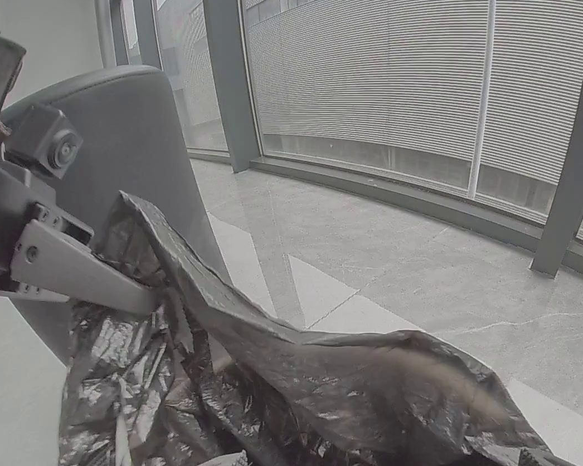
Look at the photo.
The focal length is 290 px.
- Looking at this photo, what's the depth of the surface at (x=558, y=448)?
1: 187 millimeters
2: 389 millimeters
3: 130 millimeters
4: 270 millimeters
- 1
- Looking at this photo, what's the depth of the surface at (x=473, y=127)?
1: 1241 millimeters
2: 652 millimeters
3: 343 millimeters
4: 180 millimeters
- 2
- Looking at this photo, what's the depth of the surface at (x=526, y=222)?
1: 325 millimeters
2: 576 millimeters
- 2
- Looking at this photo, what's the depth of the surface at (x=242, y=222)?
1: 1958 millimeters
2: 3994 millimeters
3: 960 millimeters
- 3
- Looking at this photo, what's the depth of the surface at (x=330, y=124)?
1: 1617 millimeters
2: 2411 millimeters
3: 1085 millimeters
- 3
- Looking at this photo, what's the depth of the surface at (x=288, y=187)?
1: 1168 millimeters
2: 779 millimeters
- 1
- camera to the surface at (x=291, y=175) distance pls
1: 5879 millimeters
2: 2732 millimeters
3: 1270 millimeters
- 3
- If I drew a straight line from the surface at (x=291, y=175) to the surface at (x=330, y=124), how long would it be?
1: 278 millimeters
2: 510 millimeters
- 1
